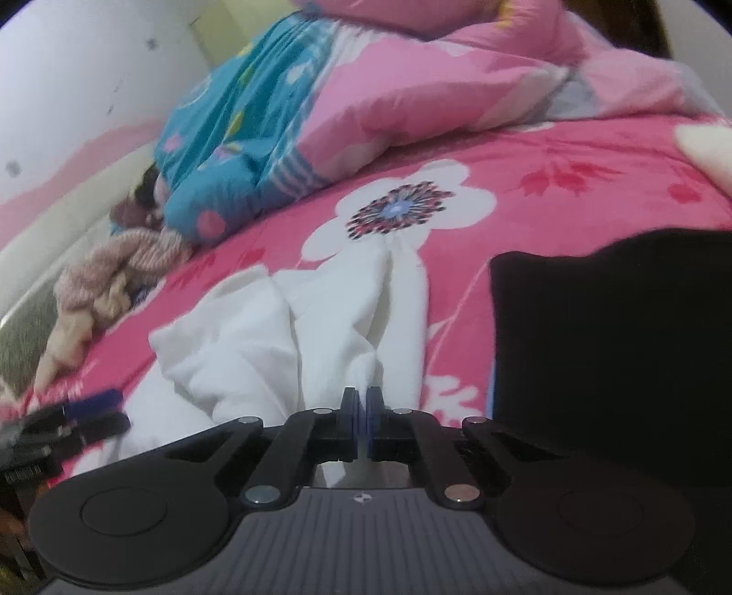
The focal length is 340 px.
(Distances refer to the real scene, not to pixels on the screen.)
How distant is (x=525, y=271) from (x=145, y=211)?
1297 mm

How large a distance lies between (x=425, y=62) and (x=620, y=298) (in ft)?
1.715

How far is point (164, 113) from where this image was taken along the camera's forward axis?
1402 millimetres

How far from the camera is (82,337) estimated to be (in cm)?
51.2

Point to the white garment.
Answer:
(256,348)

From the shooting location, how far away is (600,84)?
37.3 cm

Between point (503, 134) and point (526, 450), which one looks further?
point (503, 134)

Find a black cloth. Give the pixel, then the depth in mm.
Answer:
(609,348), 123 mm

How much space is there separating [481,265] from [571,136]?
319 mm

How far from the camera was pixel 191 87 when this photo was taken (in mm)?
1618

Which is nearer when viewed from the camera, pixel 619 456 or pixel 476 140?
pixel 619 456

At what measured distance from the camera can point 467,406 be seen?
16.3cm

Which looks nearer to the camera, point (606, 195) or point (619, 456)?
point (619, 456)

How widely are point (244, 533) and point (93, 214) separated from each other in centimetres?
151.2

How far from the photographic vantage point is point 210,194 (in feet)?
1.826

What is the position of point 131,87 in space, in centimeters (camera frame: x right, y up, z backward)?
(-123.2, 122.0, -121.0)

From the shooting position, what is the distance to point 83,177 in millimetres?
984

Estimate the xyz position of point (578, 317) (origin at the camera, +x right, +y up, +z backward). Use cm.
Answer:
(10.8, -0.2, -14.3)

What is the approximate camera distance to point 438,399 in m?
0.174
